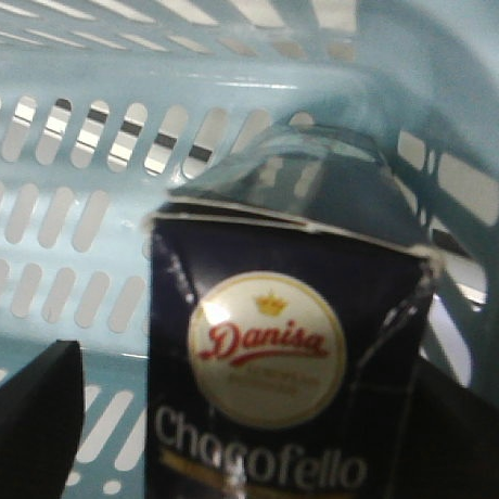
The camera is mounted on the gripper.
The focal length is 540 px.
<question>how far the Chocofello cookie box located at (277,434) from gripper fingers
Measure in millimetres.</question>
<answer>43 mm.</answer>
